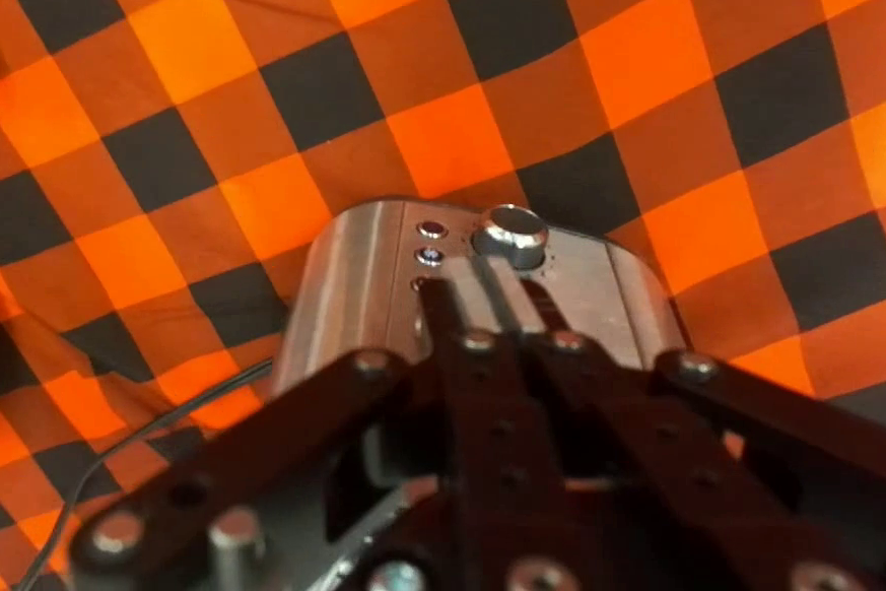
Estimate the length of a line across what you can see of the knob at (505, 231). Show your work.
Physical size ≈ 2.3 cm
Edge pixels: (483, 222), (543, 248)
Size in the image = √((543 − 483)² + (248 − 222)²) = 65 px
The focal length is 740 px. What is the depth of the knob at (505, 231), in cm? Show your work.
Depth = focal length × physical size / size in the image = 740 × 2.3 / 65 = 26.2 cm
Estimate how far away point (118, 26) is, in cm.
31.2
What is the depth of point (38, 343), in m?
0.384
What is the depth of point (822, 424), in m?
0.106
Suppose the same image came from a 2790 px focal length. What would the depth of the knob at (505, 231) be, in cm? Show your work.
Depth = focal length × physical size / size in the image = 2790 × 2.3 / 65 = 98.7 cm
